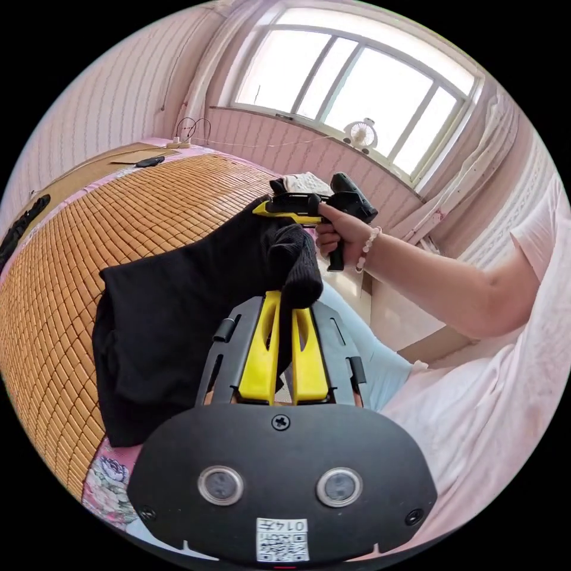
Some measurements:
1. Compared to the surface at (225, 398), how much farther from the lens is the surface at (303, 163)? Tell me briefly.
About 113.0 cm further away.
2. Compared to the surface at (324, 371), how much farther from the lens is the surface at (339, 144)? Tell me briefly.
About 89.5 cm further away.
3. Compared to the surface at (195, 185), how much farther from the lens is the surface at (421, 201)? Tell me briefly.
About 45.0 cm further away.
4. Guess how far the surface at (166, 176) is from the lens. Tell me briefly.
Close to 49.8 cm.
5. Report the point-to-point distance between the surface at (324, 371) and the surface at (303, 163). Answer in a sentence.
The distance is about 158.8 cm.
